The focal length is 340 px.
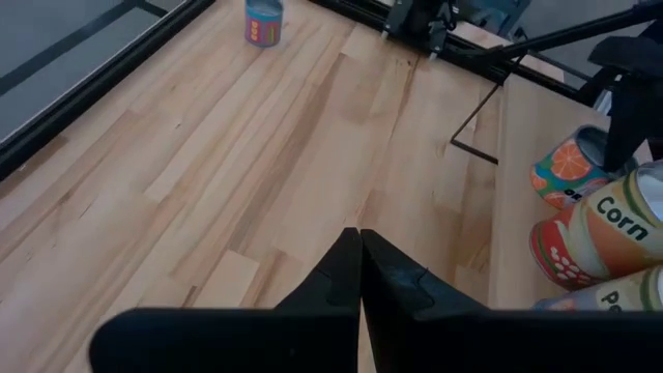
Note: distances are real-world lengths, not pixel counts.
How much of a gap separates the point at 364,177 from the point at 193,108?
0.873 feet

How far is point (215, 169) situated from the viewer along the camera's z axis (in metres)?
0.439

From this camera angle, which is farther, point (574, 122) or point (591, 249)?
point (574, 122)

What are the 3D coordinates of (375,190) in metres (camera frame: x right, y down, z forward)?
(0.060, 0.001, 0.481)

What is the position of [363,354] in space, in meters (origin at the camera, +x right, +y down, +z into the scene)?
(0.032, 0.181, 0.366)

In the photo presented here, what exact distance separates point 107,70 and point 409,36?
0.532 meters

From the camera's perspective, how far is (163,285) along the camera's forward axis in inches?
13.92

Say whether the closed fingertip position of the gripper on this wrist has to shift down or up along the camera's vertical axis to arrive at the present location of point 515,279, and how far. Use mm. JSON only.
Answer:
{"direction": "down", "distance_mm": 56}

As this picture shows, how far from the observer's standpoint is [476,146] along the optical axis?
1.896 feet

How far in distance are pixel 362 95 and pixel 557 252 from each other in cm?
39.5

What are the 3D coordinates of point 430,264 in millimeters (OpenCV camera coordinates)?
(127, 99, 440)

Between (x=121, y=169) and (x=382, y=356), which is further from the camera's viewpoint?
(x=121, y=169)

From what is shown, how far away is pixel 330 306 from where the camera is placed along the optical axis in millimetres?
60

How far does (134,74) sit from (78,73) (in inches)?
55.03

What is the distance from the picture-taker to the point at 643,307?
0.183m

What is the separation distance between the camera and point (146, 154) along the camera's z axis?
427mm

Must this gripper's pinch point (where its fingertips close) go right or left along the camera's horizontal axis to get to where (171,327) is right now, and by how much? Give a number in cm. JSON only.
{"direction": "left", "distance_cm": 2.7}

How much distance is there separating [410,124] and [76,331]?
1.686 feet

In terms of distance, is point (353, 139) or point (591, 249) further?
point (353, 139)

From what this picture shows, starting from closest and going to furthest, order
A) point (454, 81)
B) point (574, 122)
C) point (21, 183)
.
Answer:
point (21, 183) < point (574, 122) < point (454, 81)

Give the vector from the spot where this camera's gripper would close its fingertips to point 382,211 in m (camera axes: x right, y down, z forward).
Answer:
(0.058, 0.012, 0.355)

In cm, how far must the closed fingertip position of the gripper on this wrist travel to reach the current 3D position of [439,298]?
4.8

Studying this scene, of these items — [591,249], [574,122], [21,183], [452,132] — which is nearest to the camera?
[591,249]

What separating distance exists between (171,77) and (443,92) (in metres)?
0.473

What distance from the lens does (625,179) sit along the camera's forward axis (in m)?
0.234

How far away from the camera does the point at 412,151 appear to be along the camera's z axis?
0.537m

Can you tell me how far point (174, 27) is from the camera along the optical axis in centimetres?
55.1
